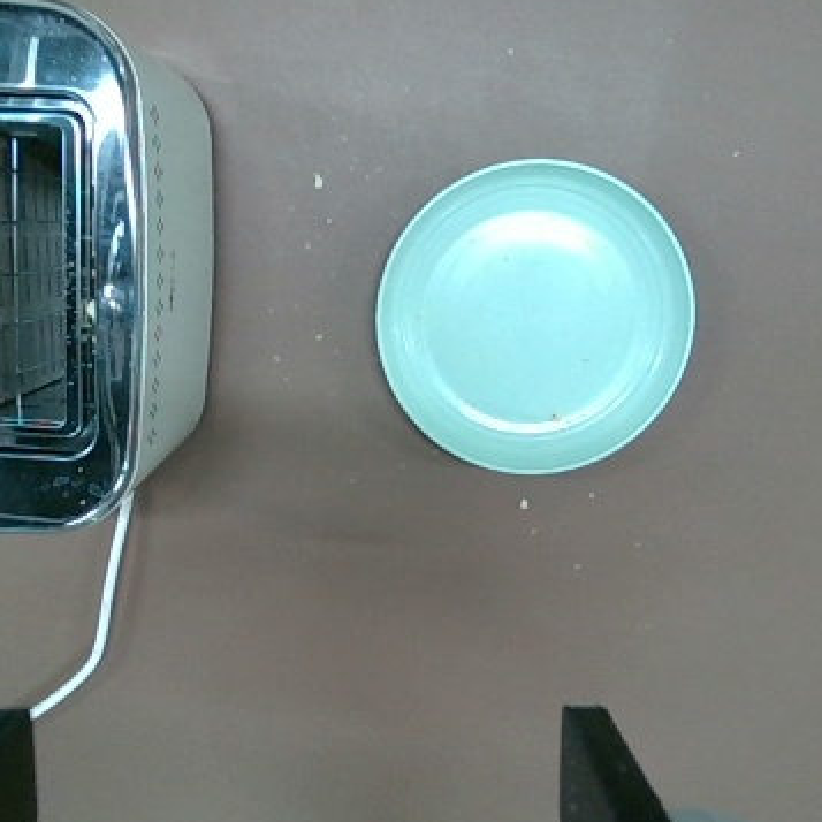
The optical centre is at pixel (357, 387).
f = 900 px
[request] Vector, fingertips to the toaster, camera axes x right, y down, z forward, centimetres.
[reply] (-11.7, -17.1, 22.9)
